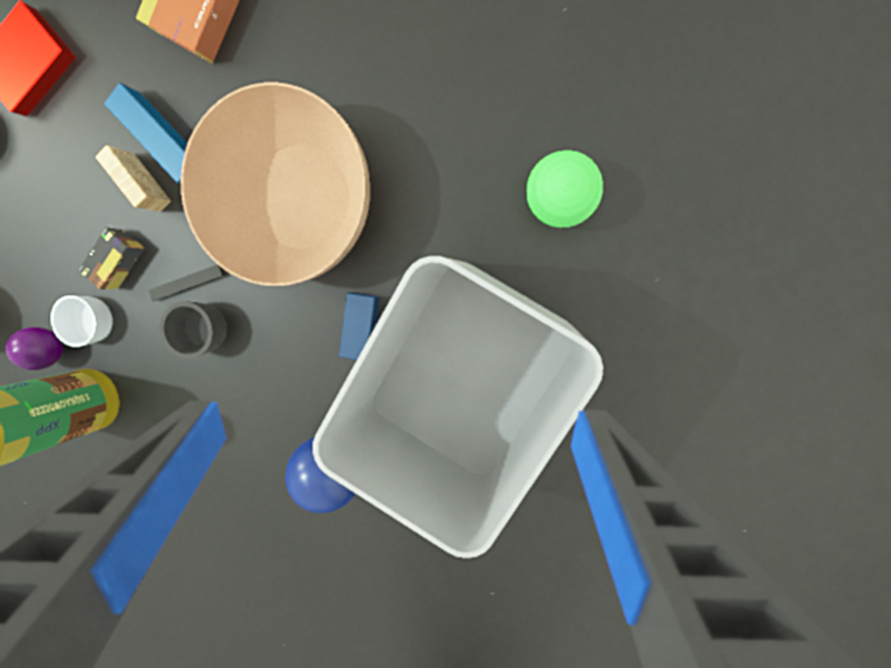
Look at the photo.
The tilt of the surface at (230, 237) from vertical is 33 degrees.
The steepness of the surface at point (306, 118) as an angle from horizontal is 51 degrees.
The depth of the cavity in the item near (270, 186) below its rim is 5.4 cm.
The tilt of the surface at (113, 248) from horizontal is 1 degree.
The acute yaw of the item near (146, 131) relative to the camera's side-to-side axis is 46 degrees.
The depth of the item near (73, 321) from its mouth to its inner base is 1.9 cm.
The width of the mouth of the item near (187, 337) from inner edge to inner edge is 4.5 cm.
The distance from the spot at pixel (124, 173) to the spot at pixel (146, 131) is 4.2 cm.
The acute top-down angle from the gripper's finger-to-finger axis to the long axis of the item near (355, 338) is 82 degrees.
